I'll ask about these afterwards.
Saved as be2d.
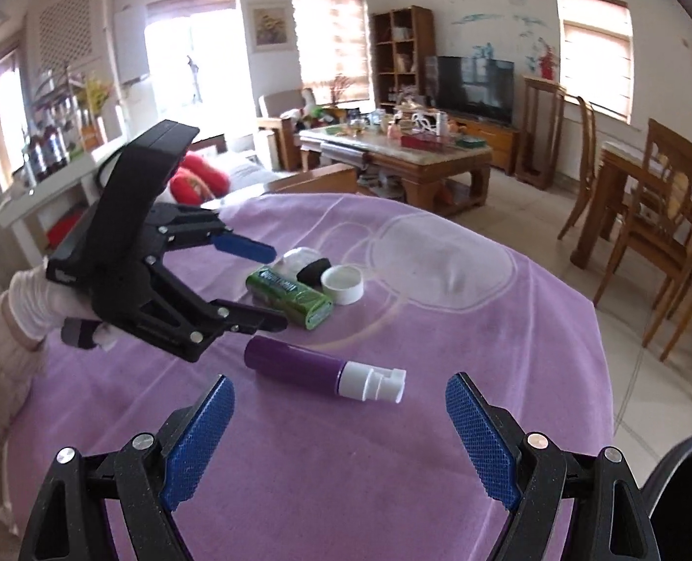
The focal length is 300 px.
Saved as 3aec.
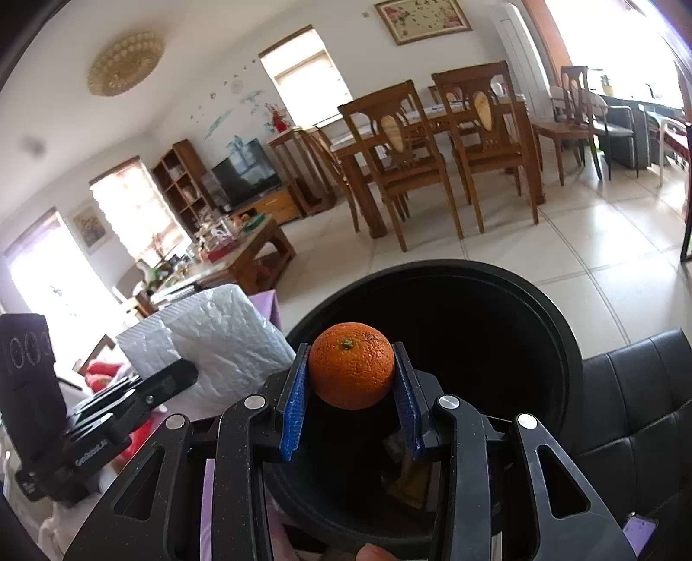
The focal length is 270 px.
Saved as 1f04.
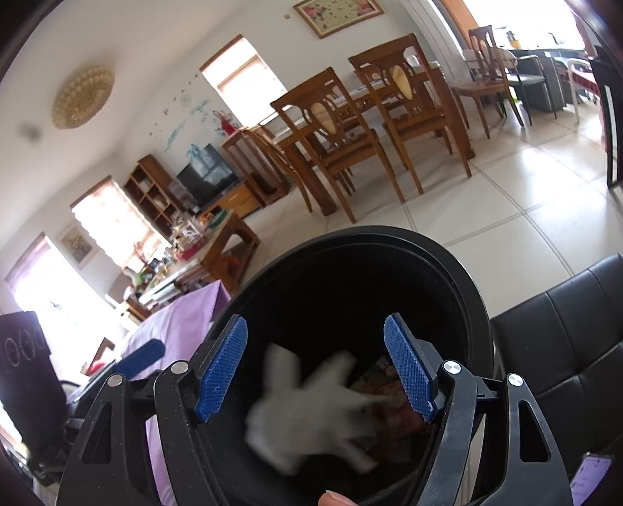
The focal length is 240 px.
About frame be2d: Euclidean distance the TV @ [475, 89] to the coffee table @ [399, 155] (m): 2.16
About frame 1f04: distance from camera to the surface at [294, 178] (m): 2.11
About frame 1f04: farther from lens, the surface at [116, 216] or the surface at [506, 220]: surface at [116, 216]
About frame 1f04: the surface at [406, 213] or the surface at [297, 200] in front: surface at [406, 213]
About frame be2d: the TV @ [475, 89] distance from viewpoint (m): 2.73
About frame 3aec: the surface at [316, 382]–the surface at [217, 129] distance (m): 4.37
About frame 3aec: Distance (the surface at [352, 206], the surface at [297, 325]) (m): 2.06
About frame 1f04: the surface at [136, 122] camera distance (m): 2.94
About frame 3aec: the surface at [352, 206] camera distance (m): 2.22
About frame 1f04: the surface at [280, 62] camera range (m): 2.45
